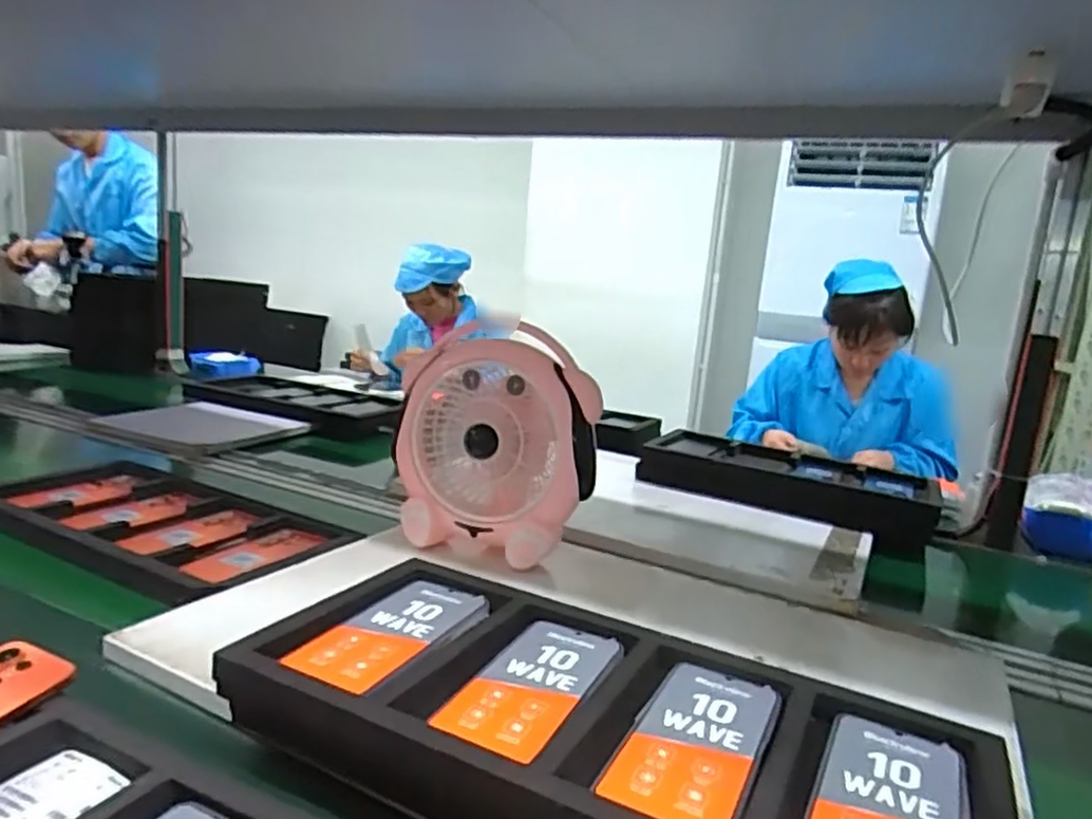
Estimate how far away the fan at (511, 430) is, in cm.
86.6
